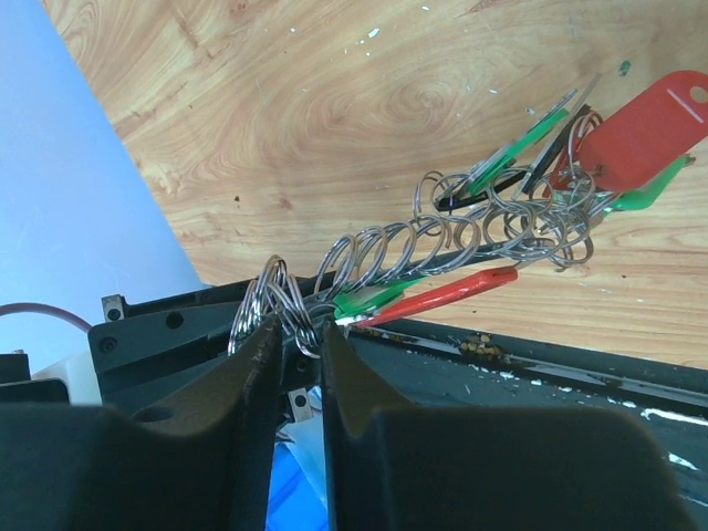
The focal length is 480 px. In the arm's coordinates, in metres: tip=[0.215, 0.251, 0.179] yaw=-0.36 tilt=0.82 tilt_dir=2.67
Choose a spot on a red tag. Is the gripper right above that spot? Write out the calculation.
Red tag: pixel (677, 111)
Spot straight below the gripper: (555, 138)
Gap right in the image ≈ 0.048 m
Gap up in the image ≈ 0.050 m
Image right, in the arm's axes = (cos(yaw), sin(yaw)) = (cos(-0.36), sin(-0.36)) = (0.936, -0.352)
Image up, in the arm's axes = (-sin(yaw), cos(yaw)) = (0.352, 0.936)
Move = gap right × image right + gap up × image up = 0.048 × (0.936, -0.352) + 0.050 × (0.352, 0.936) = (0.063, 0.030) m
New position = tip + move = (0.215, 0.251) + (0.063, 0.030) = (0.278, 0.281) m
Distance to move = √(0.063² + 0.030²) = 0.070 m
Lined up (within 0.02 m)? 0.070 ≥ 0.02, so no
